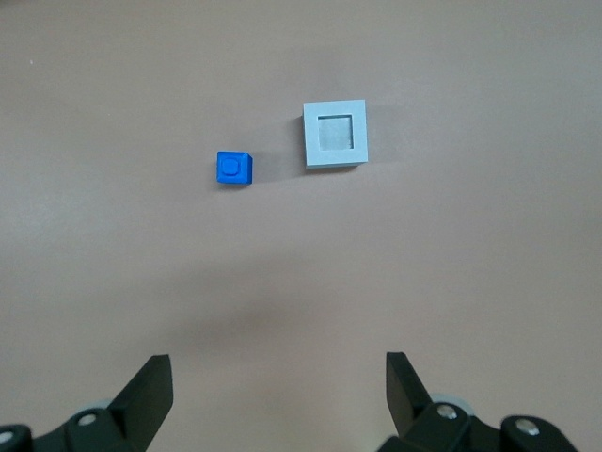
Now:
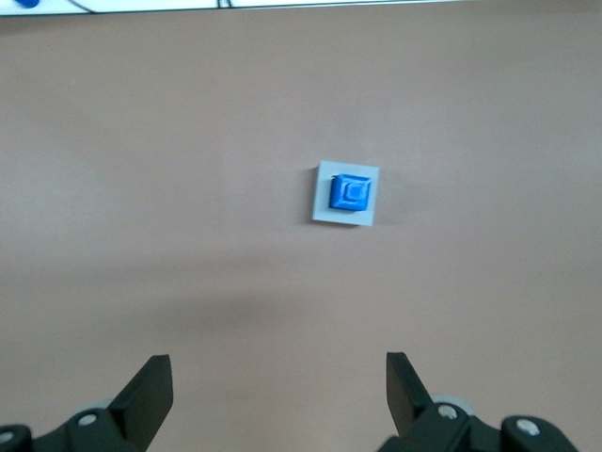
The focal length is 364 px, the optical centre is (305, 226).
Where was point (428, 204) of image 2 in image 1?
[423, 131]
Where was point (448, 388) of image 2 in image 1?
[470, 318]
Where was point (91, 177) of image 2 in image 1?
[74, 159]
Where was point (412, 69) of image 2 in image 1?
out of view
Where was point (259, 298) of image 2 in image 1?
[263, 255]
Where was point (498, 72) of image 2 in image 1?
out of view
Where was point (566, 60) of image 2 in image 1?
out of view
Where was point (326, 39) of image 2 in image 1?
out of view
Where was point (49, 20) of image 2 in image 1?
out of view
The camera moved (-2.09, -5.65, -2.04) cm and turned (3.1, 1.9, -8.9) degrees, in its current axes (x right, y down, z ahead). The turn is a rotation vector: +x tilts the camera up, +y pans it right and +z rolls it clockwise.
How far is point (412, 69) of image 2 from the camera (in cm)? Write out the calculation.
Same point in image 1: out of view, so can't triangulate
Depth ≈ 62.2 cm
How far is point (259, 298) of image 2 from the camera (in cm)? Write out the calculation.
Same point in image 1: (263, 255)
Lens distortion: small
With the camera's turn undone = (263, 255) rotated by (-3.1, -1.9, 8.9) degrees = (245, 267)
Disparity in y = 267 - 298 = -31 px
Pixels from centre = 267 - 226 = 41 px
Depth = (focal length · move down - pixels from centre · move ahead) / disparity = (364 · (-5.65) - 41 · (-2.04)) / (-31) = (-2056.6 - (-83.64)) / (-31) = -1972.96 / (-31) = 63.6 cm
